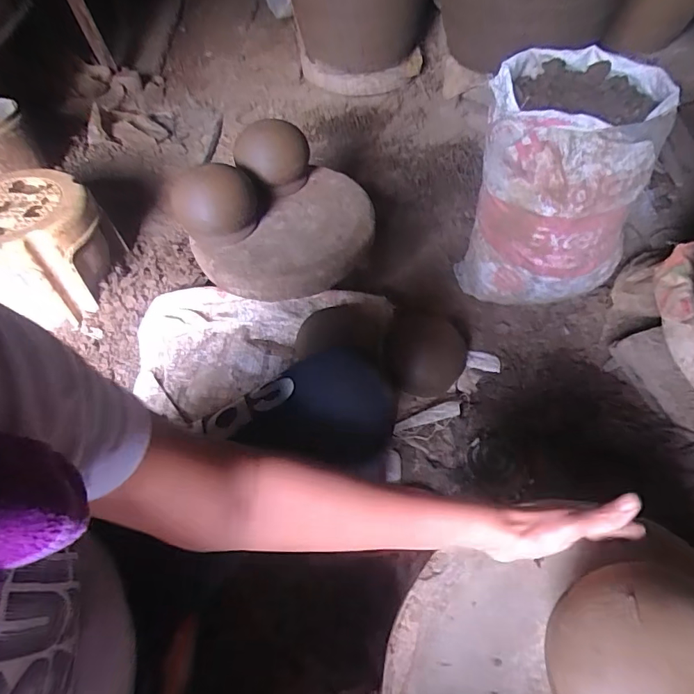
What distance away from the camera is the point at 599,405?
79.5 cm

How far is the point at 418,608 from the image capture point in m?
0.43

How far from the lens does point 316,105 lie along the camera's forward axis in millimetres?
1489

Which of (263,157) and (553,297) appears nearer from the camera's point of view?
(263,157)

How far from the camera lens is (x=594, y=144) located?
2.367 feet

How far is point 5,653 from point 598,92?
1.03 meters

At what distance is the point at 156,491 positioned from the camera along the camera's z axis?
0.909ft

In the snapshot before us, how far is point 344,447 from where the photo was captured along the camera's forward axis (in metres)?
0.44

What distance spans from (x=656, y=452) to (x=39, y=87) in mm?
1655

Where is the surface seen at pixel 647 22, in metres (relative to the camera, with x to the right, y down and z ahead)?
(0.791, -0.853, 1.233)

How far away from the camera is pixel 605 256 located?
0.87 meters

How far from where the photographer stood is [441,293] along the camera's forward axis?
104.3 cm

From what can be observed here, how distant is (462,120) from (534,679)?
1280mm

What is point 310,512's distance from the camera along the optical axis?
0.35m

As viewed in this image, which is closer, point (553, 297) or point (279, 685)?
point (279, 685)

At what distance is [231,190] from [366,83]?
75.5cm

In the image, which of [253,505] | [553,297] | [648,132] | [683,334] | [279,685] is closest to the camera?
[253,505]

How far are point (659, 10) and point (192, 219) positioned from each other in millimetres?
1320

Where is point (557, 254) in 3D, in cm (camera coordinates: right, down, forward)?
(38.4, -16.8, 85.5)

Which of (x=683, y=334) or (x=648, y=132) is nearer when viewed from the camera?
(x=683, y=334)

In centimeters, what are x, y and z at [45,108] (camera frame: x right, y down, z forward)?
(-83.3, -65.8, 129.5)

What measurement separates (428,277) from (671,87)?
52.3cm

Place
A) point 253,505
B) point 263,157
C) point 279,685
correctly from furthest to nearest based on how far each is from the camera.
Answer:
1. point 263,157
2. point 279,685
3. point 253,505
